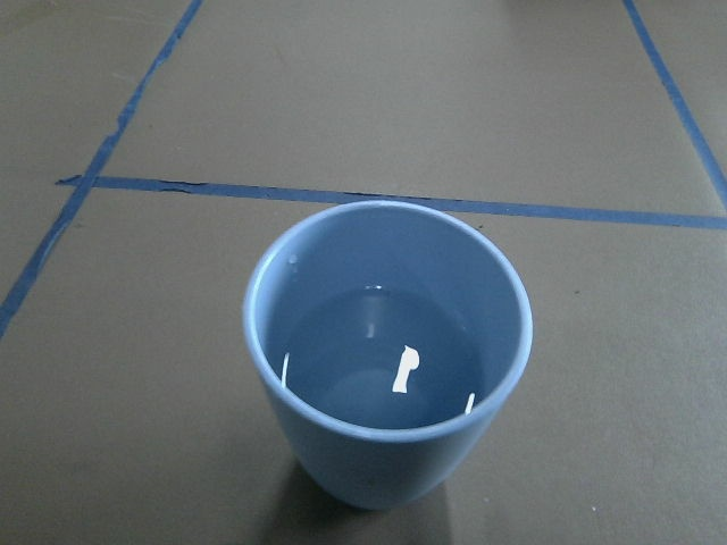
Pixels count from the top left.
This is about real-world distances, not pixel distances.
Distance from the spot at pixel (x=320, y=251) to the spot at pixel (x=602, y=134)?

27.8 centimetres

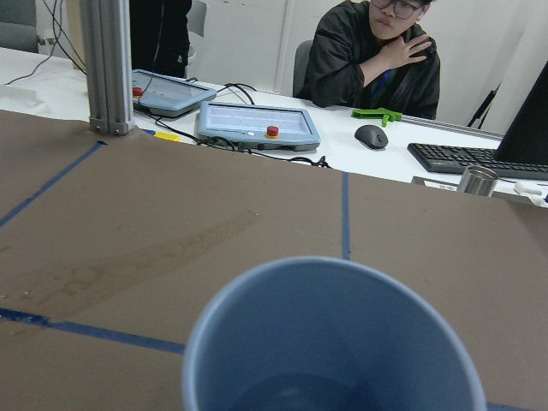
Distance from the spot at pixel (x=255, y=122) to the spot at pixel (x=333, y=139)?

21.6 centimetres

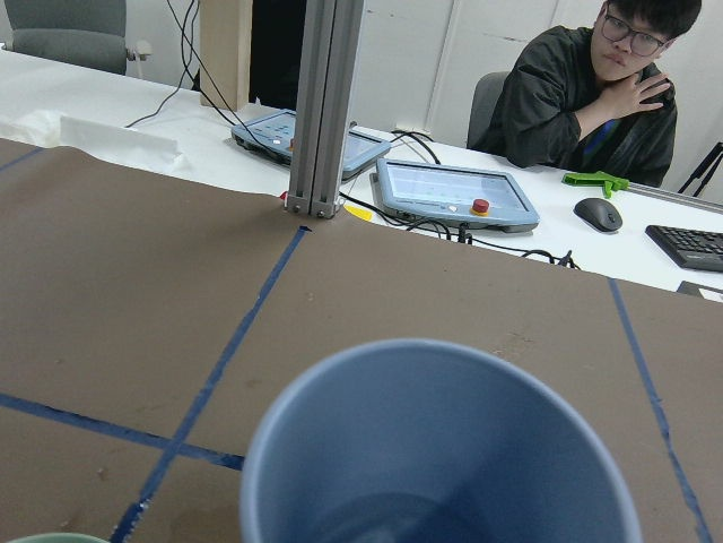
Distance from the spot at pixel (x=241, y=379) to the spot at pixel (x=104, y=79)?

120.6 centimetres

